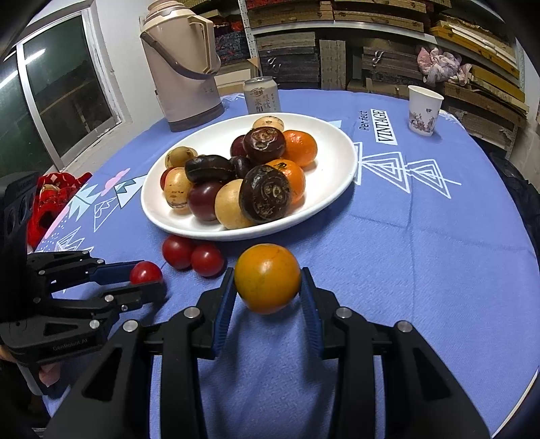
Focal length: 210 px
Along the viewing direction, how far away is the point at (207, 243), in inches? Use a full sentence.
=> The camera sees the point at (207, 243) at a depth of 6.4in.
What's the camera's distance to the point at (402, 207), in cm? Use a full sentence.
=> From the lens, the point at (402, 207) is about 17.8cm away.
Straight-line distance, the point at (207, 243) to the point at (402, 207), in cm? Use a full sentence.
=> The distance separating the point at (207, 243) and the point at (402, 207) is roughly 19.0cm.
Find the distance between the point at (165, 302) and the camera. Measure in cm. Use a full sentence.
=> The point at (165, 302) has a depth from the camera of 15.3cm.
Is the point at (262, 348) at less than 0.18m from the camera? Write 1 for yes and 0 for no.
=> 1
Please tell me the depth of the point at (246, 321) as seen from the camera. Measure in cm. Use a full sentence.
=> The estimated depth of the point at (246, 321) from the camera is 13.5cm.
